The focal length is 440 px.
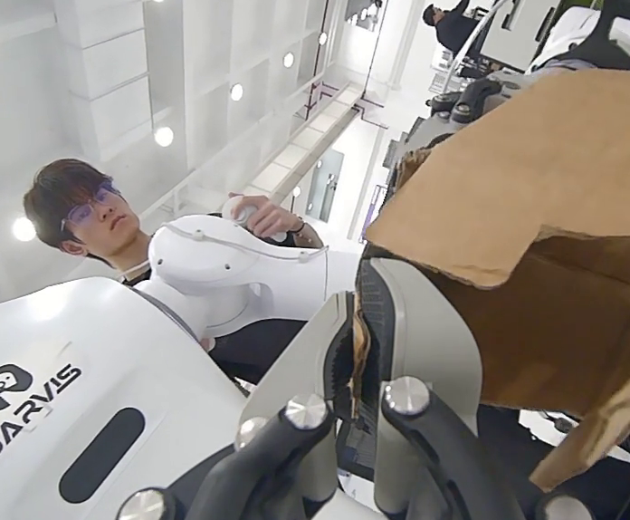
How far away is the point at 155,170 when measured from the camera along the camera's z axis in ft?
16.590

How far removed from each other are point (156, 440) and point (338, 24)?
671.0cm

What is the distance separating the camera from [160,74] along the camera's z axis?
4.686 meters

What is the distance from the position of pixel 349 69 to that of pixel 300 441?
6.632 m

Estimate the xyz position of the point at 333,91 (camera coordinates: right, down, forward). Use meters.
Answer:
(0.219, -2.306, 6.197)

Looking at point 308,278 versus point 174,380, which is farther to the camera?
point 308,278

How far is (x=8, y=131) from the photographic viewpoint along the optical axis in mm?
3712

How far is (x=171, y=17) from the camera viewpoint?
440.1 centimetres

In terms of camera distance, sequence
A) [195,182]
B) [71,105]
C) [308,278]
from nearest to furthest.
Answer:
[308,278] < [71,105] < [195,182]

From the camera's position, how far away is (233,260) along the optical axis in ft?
1.640

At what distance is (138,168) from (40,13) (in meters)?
1.596

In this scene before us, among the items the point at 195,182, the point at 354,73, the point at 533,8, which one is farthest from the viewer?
the point at 354,73

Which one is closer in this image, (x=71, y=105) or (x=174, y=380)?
(x=174, y=380)

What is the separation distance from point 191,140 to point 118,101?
0.948 m

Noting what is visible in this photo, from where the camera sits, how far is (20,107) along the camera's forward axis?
3722 mm

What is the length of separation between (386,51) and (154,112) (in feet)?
9.896

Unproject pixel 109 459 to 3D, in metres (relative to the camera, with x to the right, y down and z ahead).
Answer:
(-0.142, 0.138, 0.305)

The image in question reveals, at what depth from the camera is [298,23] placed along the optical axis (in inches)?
235.35

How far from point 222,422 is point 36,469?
125 millimetres

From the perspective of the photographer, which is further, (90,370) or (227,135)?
(227,135)

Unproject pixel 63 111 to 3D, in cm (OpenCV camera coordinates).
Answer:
(-215.8, -125.8, 404.0)

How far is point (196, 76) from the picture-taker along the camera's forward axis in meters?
4.929

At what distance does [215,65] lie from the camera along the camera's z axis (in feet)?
16.748
